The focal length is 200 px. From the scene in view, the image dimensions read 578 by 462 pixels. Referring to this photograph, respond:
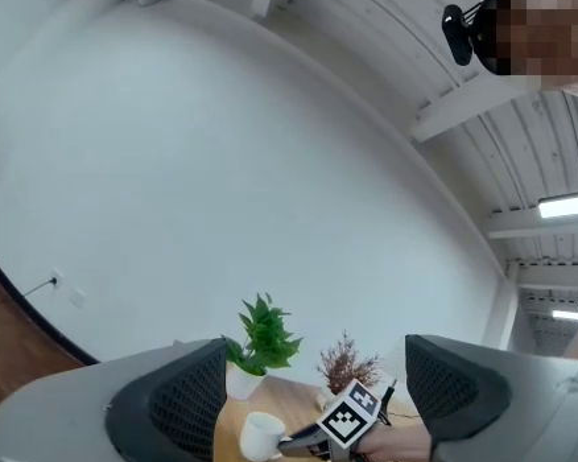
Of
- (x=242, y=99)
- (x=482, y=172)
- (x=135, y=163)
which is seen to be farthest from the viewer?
(x=482, y=172)

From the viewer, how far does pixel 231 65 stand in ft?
3.936

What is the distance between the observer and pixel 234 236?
1.154 metres

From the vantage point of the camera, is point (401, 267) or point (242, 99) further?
point (401, 267)

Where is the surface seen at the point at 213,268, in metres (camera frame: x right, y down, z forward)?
(-0.436, 0.213, 1.108)

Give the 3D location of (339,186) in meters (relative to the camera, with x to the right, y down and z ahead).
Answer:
(0.356, -0.316, 1.360)

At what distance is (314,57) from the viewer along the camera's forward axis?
4.060 ft

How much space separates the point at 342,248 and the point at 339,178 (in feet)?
1.643

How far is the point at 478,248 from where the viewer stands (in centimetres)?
185.2

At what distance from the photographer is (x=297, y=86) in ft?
4.378

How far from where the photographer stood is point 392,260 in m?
1.440

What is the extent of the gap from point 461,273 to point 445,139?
1466 mm

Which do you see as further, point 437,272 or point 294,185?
point 437,272

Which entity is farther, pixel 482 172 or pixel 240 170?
pixel 482 172

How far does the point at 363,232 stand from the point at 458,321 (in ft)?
5.670

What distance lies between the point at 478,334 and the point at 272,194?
318.6 centimetres

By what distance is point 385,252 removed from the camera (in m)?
1.427

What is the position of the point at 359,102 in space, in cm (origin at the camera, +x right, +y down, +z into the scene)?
(54.3, -104.6, 137.8)

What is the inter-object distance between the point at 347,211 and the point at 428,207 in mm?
935

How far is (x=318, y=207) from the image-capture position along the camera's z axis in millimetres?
1305

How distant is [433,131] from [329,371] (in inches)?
68.84

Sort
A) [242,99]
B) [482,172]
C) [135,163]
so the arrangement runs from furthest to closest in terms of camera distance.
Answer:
[482,172] > [242,99] > [135,163]

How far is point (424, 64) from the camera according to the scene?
103.3cm
